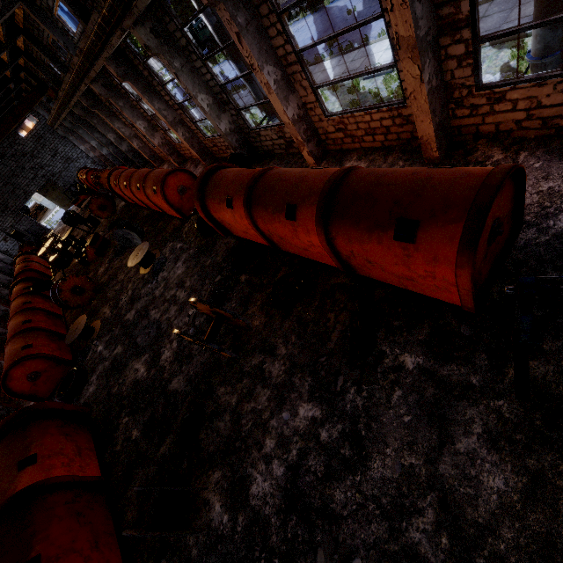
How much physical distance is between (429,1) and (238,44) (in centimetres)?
497

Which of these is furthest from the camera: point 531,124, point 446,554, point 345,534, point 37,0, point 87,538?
point 37,0

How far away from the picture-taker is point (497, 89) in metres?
6.08

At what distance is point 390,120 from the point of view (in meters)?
8.23

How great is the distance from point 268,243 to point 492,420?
278 inches

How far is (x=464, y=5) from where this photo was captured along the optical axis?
17.2ft

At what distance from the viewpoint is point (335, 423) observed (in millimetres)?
5746

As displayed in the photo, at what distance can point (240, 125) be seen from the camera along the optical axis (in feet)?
42.1

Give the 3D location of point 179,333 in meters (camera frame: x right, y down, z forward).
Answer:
(-2.51, 1.28, 6.91)

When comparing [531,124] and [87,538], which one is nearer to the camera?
[531,124]

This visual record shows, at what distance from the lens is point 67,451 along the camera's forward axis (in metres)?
8.61

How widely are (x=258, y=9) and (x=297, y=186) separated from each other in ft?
16.9

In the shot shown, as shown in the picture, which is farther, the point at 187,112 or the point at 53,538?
the point at 187,112

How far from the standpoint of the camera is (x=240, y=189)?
8.67 meters

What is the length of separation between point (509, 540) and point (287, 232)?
6.80 metres

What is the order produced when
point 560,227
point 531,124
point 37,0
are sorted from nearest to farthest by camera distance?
1. point 560,227
2. point 531,124
3. point 37,0

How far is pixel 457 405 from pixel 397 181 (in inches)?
161

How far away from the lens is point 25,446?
27.3ft

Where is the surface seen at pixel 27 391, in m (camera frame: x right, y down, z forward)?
(-11.40, 4.96, 12.65)

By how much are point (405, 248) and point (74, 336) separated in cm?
1522

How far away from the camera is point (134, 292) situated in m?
14.1

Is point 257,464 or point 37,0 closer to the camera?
point 257,464

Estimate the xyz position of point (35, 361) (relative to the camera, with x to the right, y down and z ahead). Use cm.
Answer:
(-1092, 354, 1251)
